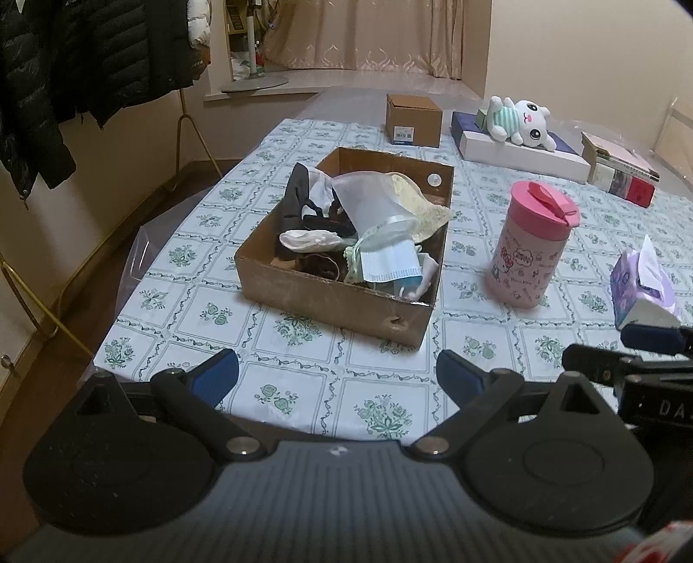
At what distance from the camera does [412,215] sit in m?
0.36

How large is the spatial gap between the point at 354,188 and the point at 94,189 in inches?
50.36

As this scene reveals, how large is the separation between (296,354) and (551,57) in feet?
5.71

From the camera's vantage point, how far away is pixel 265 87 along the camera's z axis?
4.789 ft

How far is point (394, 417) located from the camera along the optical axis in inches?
10.65

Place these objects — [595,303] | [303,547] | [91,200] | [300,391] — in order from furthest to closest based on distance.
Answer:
[91,200]
[595,303]
[300,391]
[303,547]

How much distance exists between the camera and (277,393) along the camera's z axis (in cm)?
29.0

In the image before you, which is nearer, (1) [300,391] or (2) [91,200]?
(1) [300,391]

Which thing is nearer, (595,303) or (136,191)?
(595,303)

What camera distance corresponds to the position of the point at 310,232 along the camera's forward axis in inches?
13.67

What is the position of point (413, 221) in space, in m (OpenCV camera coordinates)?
(0.086, -0.060, 0.358)

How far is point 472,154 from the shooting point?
680mm

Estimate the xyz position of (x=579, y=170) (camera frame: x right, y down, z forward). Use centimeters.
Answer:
(61.4, -26.3, 62.1)

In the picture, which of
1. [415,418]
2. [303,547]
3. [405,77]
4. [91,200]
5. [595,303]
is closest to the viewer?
[303,547]

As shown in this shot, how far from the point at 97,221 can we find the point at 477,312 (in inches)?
58.34

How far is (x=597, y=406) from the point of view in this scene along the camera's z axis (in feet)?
0.20

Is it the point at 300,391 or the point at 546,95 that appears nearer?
the point at 300,391

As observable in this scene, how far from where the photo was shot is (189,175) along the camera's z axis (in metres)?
1.75

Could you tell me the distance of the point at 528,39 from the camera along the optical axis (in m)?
1.03

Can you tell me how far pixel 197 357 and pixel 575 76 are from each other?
1.90m

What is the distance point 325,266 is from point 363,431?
187 mm

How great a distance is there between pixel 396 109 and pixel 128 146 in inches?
48.88

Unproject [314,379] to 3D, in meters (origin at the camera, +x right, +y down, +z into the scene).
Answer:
(-0.024, 0.103, 0.303)
